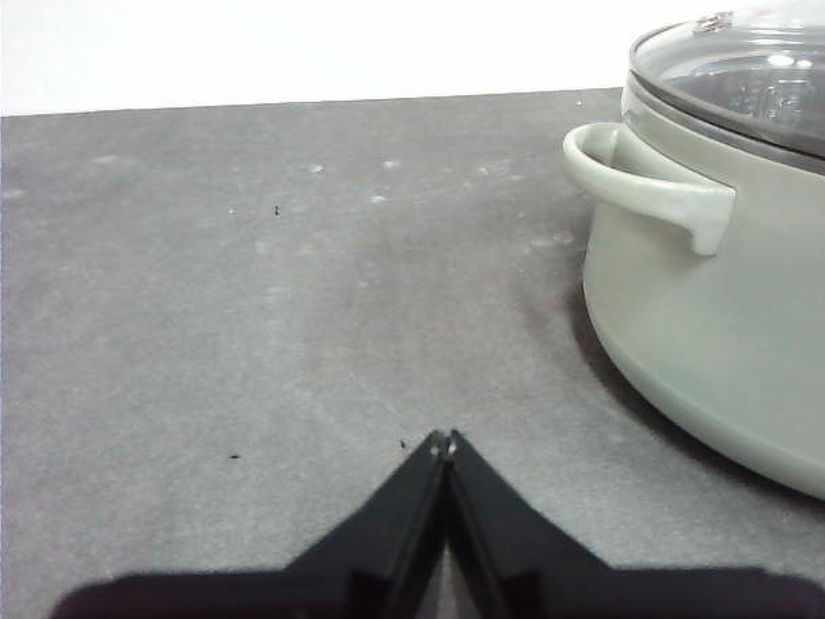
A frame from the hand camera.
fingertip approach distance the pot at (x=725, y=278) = 8.8 cm.
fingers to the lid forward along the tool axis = 22.8 cm.
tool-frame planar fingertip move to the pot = 9.6 cm right, then 1.3 cm up.
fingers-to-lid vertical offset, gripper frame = 8.1 cm up.
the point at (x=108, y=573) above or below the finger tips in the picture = Below.
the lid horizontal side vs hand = Right.
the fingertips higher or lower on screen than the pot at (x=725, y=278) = Lower.
